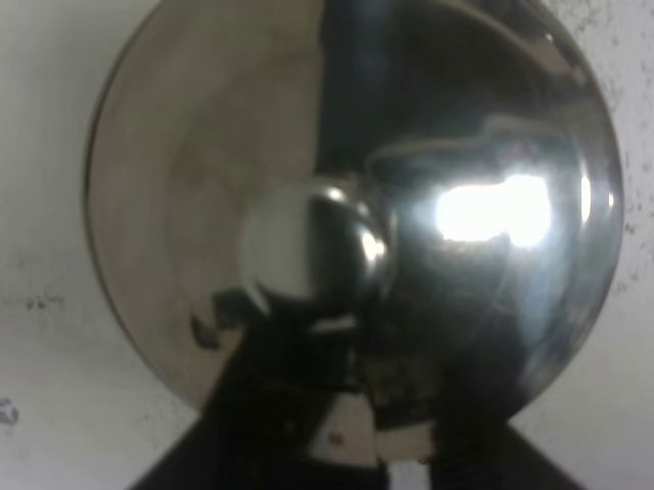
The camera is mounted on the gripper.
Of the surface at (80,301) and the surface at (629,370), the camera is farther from the surface at (80,301).
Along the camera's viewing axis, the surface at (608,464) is 17.6 centimeters out.
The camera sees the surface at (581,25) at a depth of 15.1 centimeters.
